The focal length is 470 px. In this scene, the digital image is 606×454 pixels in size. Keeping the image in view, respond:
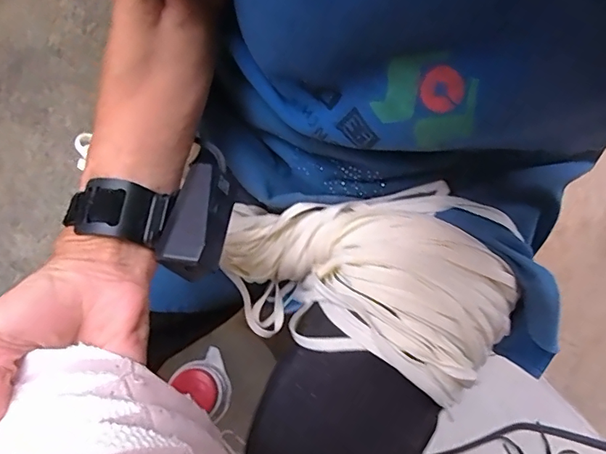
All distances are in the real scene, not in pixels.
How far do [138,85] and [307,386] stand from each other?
0.223 metres

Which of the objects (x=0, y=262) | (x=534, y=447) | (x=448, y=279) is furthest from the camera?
(x=0, y=262)

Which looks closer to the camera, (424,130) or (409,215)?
(424,130)

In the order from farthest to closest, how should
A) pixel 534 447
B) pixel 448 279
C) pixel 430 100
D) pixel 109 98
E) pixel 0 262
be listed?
pixel 0 262, pixel 534 447, pixel 448 279, pixel 109 98, pixel 430 100

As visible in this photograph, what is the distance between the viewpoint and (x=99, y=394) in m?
0.231

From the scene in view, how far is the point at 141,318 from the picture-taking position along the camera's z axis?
28.2cm

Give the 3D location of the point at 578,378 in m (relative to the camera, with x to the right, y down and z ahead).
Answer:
(0.454, 0.250, 0.763)

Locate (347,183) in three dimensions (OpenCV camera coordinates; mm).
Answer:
(38, -36, 396)

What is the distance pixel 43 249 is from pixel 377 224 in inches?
26.02

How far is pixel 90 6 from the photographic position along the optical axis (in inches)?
35.86

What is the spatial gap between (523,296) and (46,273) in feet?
1.087

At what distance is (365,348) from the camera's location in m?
0.320

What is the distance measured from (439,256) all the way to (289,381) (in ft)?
0.461

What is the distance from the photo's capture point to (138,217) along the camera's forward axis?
0.953 ft

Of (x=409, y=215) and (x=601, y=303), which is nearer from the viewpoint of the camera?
(x=409, y=215)

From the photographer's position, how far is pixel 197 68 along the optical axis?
0.322 metres

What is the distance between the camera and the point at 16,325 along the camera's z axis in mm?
249

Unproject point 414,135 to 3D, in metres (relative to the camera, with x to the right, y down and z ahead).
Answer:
(0.068, -0.056, 0.285)

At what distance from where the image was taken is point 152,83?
11.85 inches

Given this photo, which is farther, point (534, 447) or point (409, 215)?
point (534, 447)

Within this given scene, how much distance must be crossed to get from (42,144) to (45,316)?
0.697 meters

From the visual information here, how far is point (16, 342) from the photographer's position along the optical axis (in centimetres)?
25.1

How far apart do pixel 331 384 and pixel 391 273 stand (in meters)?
0.087
